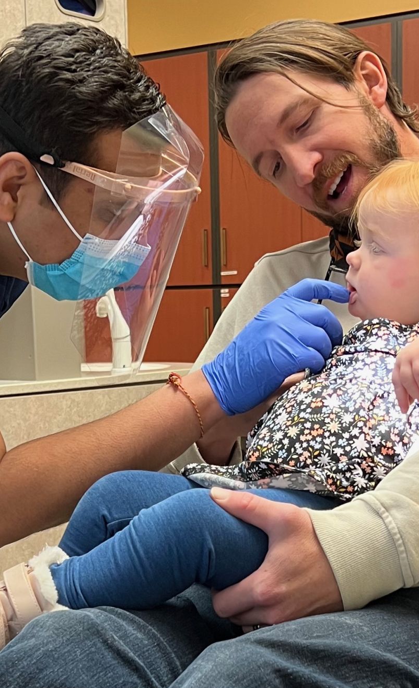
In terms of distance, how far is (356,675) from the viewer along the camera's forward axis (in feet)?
3.20

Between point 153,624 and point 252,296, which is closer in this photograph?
point 153,624

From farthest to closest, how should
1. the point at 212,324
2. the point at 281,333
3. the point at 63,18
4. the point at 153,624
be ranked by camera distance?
1. the point at 212,324
2. the point at 63,18
3. the point at 281,333
4. the point at 153,624

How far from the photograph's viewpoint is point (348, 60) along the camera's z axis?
5.29 ft

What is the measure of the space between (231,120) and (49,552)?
784mm

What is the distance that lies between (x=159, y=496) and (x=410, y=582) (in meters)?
0.31

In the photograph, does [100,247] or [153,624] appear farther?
[100,247]

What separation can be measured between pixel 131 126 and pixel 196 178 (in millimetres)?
129

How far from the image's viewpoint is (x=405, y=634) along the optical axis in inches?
40.9

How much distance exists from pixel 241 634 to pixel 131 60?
761mm

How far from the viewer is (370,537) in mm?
1061

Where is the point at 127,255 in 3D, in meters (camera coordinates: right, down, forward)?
(-0.11, -0.12, 1.43)

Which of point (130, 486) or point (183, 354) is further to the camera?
point (183, 354)

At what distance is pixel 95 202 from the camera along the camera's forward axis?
139cm

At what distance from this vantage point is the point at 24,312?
271 centimetres

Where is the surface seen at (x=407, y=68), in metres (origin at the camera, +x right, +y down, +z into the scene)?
(0.88, -1.22, 4.64)

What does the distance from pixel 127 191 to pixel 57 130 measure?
0.12m

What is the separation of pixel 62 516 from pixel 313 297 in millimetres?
468

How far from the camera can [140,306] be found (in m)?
1.53

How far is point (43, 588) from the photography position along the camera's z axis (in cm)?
111

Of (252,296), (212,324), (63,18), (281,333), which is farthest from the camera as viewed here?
(212,324)

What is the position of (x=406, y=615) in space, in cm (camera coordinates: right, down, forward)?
(20, 27, 107)

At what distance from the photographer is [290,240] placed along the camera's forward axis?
4.89 meters
